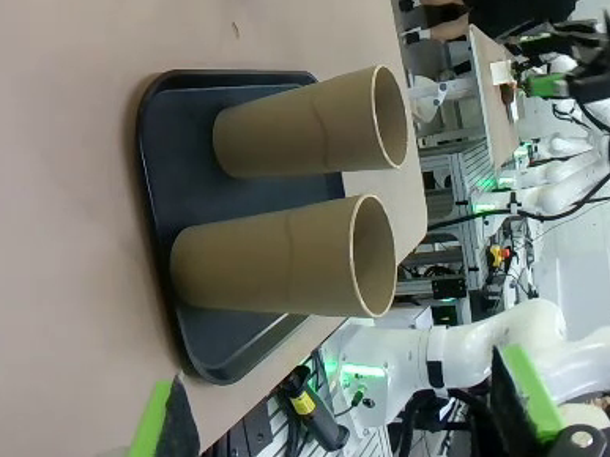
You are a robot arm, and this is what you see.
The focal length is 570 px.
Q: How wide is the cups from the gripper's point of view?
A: 2.8 in.
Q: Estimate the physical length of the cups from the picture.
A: 6.8 in.
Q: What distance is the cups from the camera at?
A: 17.5 in.
